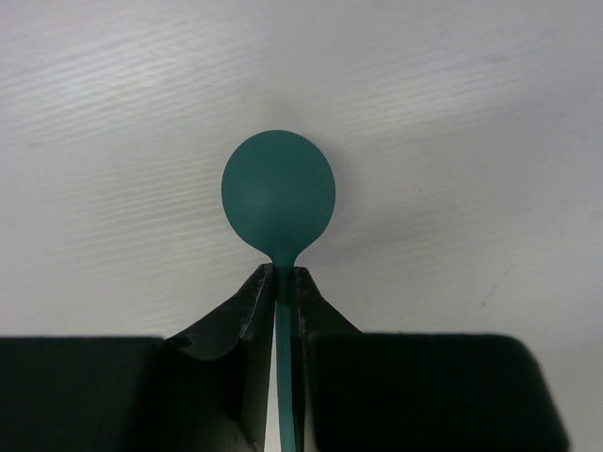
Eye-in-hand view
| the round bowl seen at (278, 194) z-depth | 122 mm |
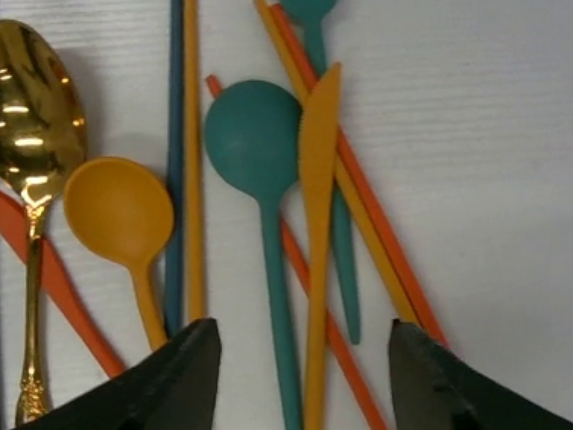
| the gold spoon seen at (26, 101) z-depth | 207 mm |
